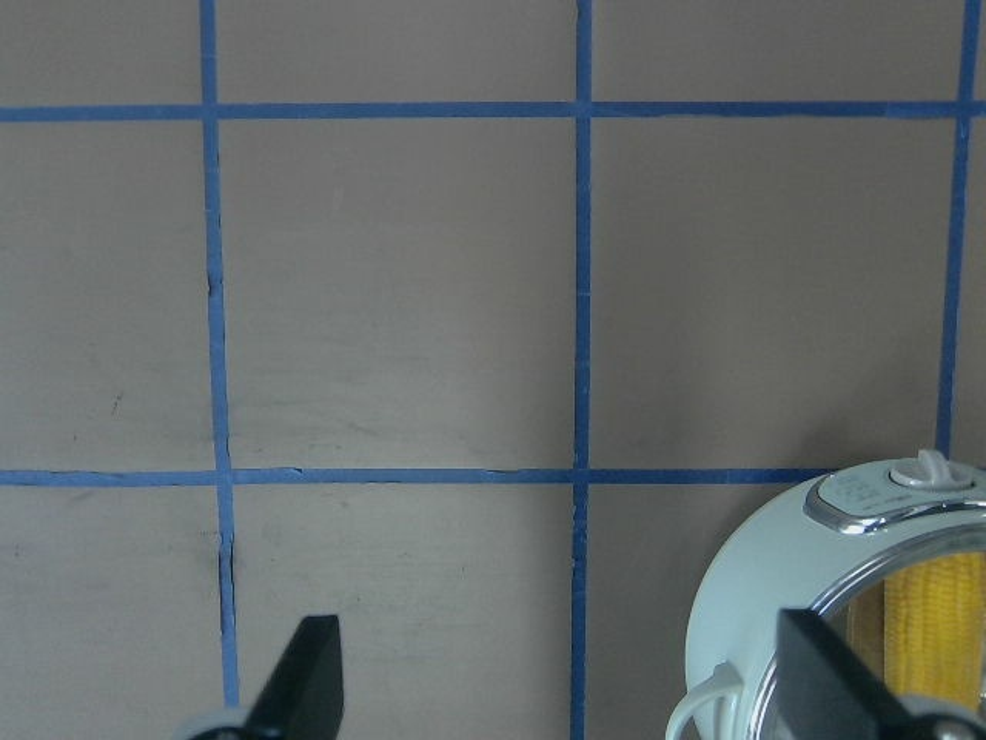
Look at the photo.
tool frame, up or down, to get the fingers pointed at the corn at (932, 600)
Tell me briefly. It's down.
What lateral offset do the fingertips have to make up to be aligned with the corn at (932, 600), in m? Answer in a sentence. With respect to the gripper tips, the lateral displacement of the corn at (932, 600) is 0.225 m right.
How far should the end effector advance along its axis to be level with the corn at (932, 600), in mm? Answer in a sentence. In the pointing direction, the distance still to close between the jaws and the corn at (932, 600) is 219 mm.
